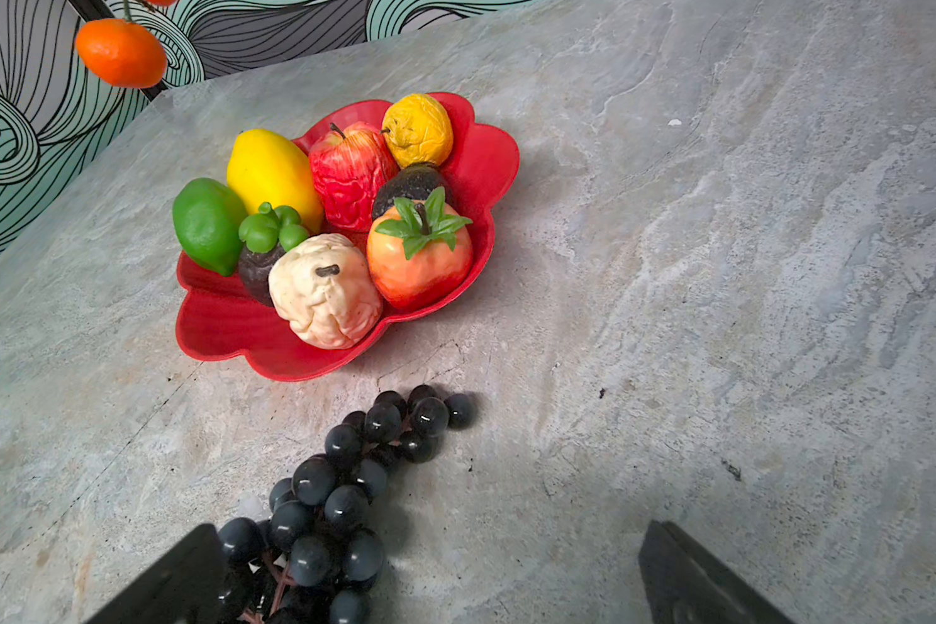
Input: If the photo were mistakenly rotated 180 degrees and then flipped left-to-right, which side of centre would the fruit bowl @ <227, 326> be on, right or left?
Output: left
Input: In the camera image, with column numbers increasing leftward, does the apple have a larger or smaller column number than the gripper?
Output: larger
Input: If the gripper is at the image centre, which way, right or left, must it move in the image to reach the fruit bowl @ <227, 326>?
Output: left
